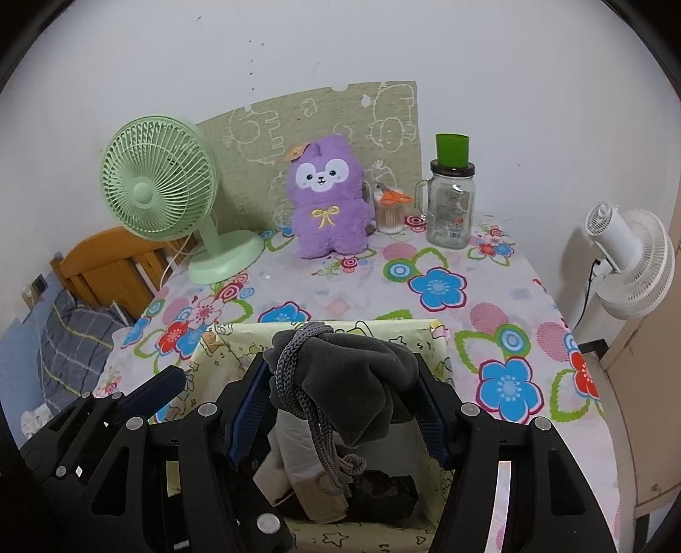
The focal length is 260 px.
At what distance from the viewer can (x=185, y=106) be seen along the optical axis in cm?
37.7

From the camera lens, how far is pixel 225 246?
489 millimetres

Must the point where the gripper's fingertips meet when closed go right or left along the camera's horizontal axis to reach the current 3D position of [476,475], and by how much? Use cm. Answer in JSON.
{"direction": "right", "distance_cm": 3.3}

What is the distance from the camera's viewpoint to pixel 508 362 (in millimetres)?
236

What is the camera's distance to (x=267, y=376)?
102 mm

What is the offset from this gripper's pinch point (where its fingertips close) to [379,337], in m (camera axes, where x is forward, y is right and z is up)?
(0.060, 0.029, 0.003)

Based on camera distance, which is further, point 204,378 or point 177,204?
point 177,204

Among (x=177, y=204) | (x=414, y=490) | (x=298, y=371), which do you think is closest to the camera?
(x=298, y=371)

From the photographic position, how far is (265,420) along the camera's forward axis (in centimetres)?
10.4

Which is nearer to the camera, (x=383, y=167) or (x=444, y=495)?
(x=444, y=495)

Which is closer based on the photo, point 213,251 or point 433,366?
point 433,366

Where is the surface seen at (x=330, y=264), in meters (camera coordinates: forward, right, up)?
(0.425, -0.012, 0.044)

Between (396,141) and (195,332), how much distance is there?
48.1 cm

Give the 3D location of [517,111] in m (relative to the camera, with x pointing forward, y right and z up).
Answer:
(0.337, 0.358, 0.361)

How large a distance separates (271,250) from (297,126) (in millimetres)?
250

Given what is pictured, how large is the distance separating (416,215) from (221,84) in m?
0.49

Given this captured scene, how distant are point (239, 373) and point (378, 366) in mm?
192

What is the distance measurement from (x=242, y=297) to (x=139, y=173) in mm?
257

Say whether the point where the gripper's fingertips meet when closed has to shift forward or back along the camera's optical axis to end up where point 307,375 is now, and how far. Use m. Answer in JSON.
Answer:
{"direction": "back", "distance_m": 0.046}

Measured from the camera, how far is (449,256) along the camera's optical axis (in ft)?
1.29

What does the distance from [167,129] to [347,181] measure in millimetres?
293

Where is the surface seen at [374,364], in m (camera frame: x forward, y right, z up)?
(0.082, 0.012, -0.024)

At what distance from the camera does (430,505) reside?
11.3 cm

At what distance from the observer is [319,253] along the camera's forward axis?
43.4 centimetres

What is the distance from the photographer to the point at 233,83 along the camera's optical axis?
0.36 meters

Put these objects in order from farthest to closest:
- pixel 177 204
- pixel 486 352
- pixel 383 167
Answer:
pixel 383 167
pixel 177 204
pixel 486 352

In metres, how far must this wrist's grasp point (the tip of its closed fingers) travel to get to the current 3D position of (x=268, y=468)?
0.09
